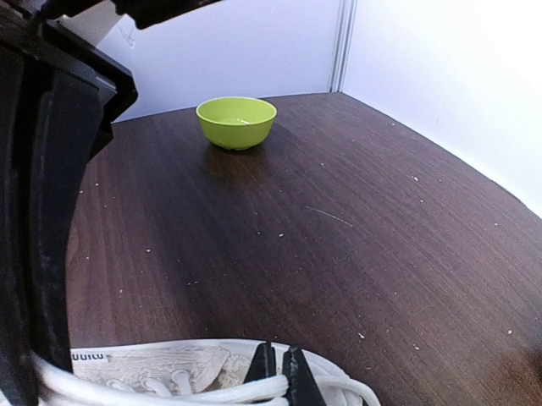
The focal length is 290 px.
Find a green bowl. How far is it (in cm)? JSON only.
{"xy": [234, 114], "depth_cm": 43.4}
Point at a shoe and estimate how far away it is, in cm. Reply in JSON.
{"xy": [189, 372], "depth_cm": 11.4}
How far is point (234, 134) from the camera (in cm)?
35.5
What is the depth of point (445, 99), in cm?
48.7
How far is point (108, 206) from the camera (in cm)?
28.1
